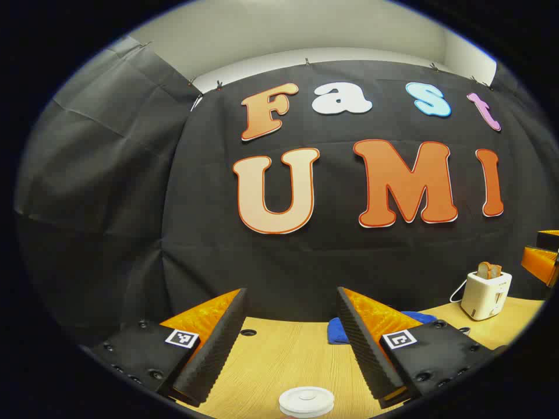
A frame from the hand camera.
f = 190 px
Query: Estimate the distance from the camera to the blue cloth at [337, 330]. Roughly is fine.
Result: 436 millimetres
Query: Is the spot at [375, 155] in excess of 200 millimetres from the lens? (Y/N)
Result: Y
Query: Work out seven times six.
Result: 42.
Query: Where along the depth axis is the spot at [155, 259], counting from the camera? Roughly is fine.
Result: 584 millimetres
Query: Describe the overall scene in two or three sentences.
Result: A gripper with two orange and black fingers reaches over a light wooden table holding a round white object, some blue fabric and a white toaster. Behind the table hangs a black cloth backdrop with large colourful letters on it.
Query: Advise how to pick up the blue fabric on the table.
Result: Pinch a raised fold and lift gently.
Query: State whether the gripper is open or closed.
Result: Open.
